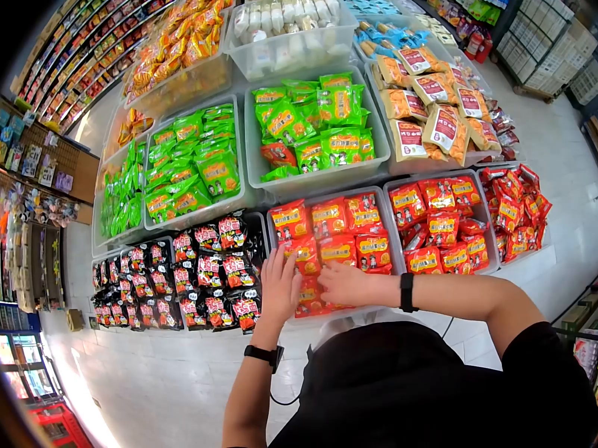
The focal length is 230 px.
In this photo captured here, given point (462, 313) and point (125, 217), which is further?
point (125, 217)

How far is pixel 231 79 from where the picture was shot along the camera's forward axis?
20.11 inches

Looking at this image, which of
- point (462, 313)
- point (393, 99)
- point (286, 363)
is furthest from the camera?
point (286, 363)

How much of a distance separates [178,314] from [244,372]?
349mm

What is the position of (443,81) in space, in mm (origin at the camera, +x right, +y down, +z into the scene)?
(329, -341, 381)

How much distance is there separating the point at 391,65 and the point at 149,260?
2.894ft

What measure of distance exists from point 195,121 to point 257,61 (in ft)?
0.708

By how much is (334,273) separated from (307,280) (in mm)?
91

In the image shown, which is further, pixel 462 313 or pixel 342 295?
pixel 342 295

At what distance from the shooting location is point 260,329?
1.435 feet

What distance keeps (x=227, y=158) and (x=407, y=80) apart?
0.447 metres

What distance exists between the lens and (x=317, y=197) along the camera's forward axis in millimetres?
595

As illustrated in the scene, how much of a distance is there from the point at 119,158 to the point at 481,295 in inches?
41.95

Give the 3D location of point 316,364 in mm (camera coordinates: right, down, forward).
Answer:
(32, 310, 441)

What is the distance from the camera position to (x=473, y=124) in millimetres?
376

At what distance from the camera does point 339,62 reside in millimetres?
459

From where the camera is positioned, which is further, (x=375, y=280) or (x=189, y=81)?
(x=189, y=81)

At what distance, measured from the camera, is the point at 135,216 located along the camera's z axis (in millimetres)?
497

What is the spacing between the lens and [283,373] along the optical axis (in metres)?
1.185

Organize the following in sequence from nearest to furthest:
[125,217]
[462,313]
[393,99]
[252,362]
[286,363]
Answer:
[462,313] → [252,362] → [393,99] → [125,217] → [286,363]

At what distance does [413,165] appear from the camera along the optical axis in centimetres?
53.3

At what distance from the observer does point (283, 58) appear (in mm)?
444

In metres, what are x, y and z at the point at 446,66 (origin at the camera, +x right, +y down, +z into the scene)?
(0.372, -0.422, 0.404)
